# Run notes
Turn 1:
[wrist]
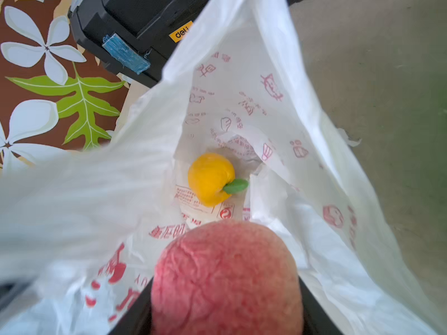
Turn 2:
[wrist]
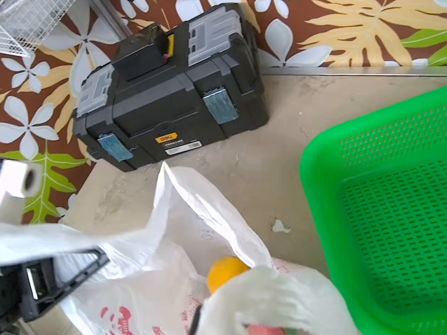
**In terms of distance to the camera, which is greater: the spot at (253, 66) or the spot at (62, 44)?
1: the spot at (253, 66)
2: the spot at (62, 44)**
2

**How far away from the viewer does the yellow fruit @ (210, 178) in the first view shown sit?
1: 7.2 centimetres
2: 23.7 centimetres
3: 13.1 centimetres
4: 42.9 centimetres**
2

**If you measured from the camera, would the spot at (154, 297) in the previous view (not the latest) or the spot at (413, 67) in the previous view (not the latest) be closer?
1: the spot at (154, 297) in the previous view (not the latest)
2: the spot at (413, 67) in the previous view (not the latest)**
1

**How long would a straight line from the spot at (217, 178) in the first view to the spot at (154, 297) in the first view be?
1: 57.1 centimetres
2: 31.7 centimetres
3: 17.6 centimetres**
3

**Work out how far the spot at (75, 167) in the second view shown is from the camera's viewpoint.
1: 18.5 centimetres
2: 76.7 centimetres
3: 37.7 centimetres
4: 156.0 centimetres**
2

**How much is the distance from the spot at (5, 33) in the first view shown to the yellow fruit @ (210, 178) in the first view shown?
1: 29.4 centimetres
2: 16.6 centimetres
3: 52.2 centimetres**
3

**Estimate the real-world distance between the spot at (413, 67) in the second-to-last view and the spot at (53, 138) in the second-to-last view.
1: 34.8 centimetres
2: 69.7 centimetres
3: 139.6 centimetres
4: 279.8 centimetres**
2

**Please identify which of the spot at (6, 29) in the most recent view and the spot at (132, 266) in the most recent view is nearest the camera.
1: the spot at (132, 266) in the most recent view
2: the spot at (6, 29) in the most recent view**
1

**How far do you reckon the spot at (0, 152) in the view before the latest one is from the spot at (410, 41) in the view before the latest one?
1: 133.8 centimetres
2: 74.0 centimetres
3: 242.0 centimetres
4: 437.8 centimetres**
2

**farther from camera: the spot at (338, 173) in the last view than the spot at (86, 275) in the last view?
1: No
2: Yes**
2

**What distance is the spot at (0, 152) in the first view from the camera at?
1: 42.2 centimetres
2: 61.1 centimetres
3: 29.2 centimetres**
1

